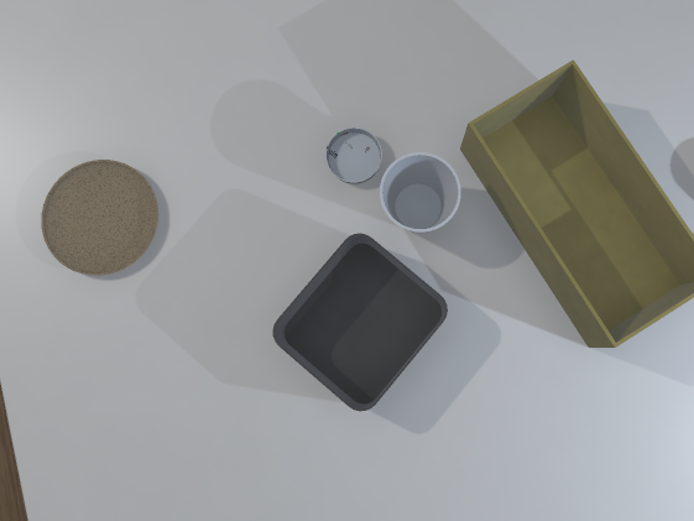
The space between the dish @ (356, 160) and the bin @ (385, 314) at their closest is 2.6 inches.
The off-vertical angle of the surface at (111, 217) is 90°.
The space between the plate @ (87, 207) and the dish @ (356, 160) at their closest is 7.7 inches.
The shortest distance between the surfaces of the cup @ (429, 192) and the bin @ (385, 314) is 1.1 inches.
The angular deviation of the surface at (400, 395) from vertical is 90°.
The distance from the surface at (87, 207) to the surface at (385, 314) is 14.2 inches.
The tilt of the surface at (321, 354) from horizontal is 0°.
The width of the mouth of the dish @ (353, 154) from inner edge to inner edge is 2.4 inches.
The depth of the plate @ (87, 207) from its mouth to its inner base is 0.4 inches.
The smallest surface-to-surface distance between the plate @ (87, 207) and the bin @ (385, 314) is 6.9 inches.
